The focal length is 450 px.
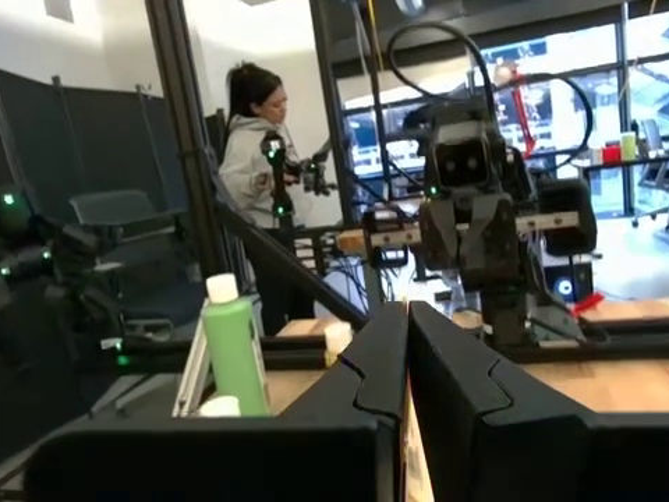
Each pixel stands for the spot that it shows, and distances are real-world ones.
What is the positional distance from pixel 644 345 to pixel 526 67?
4126 millimetres

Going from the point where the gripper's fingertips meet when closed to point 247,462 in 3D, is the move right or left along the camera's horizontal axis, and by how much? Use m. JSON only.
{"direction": "left", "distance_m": 0.026}

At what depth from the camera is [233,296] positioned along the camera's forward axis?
45.3cm

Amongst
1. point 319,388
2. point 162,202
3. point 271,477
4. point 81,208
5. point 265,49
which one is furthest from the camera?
point 265,49

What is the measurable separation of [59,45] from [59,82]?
29.7 cm

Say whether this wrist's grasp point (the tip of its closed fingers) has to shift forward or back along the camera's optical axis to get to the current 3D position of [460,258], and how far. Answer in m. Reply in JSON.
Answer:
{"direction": "forward", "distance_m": 0.225}

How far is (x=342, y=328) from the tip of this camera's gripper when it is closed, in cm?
34.4

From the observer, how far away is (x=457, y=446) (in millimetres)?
65

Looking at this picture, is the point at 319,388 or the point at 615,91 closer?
the point at 319,388

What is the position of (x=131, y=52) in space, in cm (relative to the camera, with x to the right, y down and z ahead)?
(-145.3, -143.2, 338.3)

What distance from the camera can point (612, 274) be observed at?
9.736ft

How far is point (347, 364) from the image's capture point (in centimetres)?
7.3

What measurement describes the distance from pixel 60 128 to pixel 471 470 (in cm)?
309.2

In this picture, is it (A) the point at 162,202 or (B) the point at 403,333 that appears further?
(A) the point at 162,202

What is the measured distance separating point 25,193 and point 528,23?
4316 mm

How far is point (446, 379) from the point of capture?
69mm

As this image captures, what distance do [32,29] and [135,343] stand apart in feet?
9.399

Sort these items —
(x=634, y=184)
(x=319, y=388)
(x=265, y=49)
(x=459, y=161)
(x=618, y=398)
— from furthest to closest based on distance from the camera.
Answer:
1. (x=634, y=184)
2. (x=265, y=49)
3. (x=618, y=398)
4. (x=459, y=161)
5. (x=319, y=388)

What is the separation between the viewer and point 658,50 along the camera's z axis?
3576 mm

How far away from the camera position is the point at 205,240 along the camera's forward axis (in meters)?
0.597

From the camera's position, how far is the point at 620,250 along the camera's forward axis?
135.94 inches

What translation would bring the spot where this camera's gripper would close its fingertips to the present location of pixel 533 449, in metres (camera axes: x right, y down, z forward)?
(-0.001, 0.001, -0.066)

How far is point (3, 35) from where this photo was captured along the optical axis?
2583 mm

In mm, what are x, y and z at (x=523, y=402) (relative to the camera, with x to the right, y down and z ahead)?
(25, 20, 58)

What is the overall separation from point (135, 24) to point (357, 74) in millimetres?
1814

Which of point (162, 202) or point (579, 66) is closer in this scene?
point (162, 202)

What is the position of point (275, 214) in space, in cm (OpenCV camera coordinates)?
(-23.5, -14.9, 186.9)
